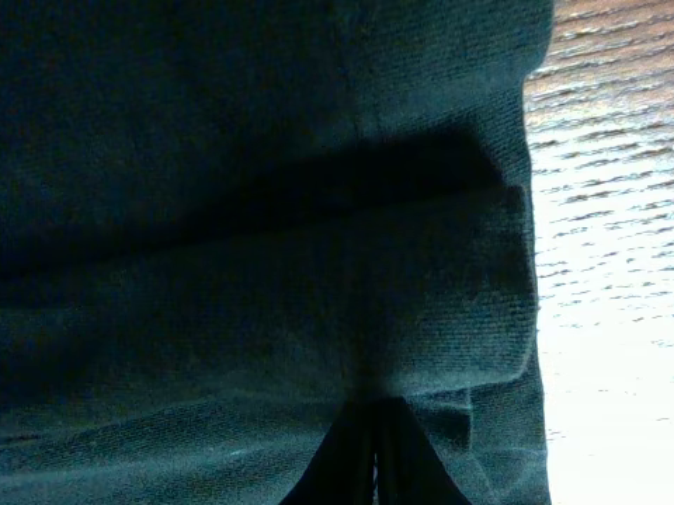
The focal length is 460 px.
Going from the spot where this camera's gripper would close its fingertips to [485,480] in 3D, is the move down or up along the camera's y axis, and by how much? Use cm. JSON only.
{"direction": "down", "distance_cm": 2.3}

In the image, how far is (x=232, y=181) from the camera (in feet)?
0.238

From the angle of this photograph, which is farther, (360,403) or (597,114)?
(360,403)

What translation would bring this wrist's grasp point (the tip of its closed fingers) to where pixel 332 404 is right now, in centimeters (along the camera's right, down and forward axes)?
(-0.8, -0.3, -0.1)

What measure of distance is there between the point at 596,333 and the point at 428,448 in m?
0.044

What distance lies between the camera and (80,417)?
3.59 inches

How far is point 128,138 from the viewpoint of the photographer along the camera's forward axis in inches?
2.73

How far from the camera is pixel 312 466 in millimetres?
64

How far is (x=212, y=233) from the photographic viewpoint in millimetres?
77

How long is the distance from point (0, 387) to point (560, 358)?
10.8cm

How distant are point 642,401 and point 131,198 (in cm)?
11.3

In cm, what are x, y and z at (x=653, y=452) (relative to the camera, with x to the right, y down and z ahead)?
(8.0, 5.0, 10.8)

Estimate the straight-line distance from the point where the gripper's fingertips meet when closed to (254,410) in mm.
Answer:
25

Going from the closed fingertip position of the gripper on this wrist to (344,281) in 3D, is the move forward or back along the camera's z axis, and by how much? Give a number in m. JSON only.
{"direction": "back", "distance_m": 0.018}

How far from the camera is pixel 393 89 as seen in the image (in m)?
0.063

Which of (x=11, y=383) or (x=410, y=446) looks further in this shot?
(x=11, y=383)

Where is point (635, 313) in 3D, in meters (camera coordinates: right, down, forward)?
(0.058, 0.012, 0.084)

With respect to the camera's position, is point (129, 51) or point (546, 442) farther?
point (546, 442)

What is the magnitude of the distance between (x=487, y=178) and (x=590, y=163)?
17mm

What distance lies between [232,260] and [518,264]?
0.156 ft

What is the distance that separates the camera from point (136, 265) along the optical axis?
0.080 m

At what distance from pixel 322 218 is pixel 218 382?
3.6 cm

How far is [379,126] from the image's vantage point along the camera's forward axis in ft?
0.220

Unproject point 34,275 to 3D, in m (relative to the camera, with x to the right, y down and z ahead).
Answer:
(-0.052, 0.004, 0.082)

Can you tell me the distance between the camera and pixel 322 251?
7.6 cm
